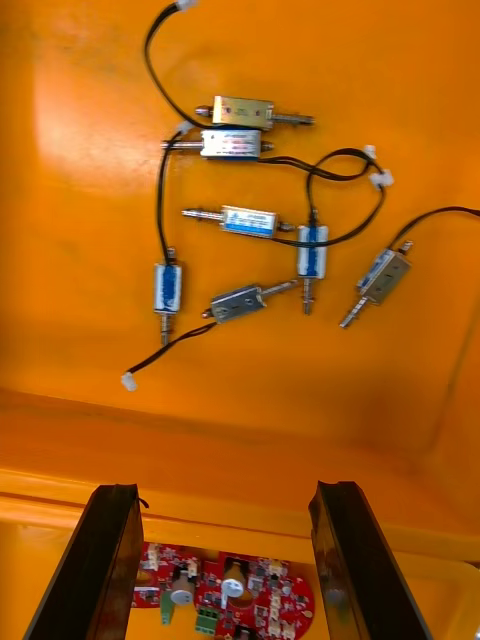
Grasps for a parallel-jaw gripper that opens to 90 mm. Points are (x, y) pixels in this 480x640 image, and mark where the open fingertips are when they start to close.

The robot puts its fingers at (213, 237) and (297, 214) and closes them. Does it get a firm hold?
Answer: No

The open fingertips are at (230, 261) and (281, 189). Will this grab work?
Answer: Yes

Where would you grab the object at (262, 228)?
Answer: [[243, 252], [253, 189]]

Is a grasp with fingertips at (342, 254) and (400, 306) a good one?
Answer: Yes

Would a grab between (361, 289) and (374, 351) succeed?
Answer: No

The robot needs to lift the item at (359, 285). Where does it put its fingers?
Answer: [[342, 272], [391, 306]]

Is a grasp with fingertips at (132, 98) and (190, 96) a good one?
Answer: No

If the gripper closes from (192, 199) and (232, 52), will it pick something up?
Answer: Yes

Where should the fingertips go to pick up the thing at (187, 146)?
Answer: [[123, 154], [206, 192]]

